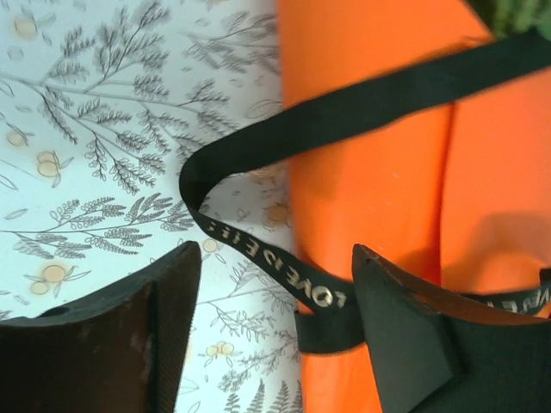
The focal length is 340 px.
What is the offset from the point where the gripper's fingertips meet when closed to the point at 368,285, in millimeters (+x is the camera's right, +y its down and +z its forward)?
(33, 9, -30)

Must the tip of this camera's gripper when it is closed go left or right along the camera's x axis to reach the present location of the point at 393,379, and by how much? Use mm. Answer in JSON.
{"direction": "right", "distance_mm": 33}

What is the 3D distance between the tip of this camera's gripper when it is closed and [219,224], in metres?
0.061

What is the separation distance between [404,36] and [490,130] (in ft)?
0.253

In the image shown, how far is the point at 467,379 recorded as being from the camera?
60 millimetres

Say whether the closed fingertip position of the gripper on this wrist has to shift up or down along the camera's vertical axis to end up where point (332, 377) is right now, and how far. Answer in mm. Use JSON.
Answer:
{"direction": "down", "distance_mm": 86}

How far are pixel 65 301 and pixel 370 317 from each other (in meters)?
0.176

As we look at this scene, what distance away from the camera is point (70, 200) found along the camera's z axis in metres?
0.187

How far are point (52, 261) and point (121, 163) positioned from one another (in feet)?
0.226

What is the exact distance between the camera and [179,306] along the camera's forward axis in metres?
0.120

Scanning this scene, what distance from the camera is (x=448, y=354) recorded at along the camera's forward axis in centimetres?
6.4

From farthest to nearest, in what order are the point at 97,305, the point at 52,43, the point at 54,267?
the point at 54,267 > the point at 52,43 > the point at 97,305

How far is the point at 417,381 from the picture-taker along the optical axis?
3.13 inches

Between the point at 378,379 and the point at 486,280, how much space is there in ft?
0.496

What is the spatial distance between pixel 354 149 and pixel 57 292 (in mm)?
187

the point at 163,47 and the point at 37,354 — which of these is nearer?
the point at 37,354

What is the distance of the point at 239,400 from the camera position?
0.248m

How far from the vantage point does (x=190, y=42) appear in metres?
0.189

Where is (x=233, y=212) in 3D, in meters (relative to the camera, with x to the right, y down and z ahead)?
(-0.025, 0.003, 0.217)

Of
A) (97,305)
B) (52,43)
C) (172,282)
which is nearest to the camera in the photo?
(97,305)

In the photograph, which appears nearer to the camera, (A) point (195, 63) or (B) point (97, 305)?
(B) point (97, 305)

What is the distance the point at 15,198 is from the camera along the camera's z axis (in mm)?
179

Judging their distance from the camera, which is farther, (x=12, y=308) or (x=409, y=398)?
(x=12, y=308)

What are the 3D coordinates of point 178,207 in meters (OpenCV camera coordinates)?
(-0.057, 0.000, 0.206)

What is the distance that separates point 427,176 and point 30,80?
0.712 ft

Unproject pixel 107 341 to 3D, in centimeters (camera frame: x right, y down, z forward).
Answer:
(-3.5, 2.8, 7.1)

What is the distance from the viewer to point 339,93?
16.3 centimetres
